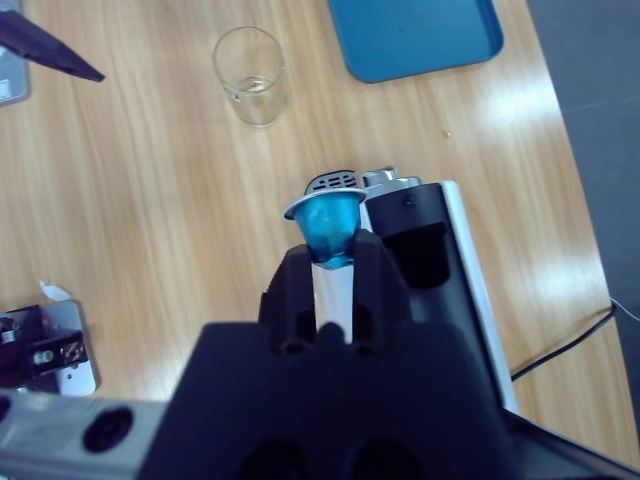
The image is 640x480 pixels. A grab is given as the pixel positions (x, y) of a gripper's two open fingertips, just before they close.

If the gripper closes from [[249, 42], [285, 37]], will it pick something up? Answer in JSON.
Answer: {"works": false, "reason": "slips"}

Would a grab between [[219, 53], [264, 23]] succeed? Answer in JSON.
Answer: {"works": true}

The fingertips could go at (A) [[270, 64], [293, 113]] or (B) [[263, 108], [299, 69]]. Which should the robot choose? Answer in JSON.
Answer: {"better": "A", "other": "finger_hits_object"}

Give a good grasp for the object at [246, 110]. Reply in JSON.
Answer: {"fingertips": [[213, 99], [294, 89]]}

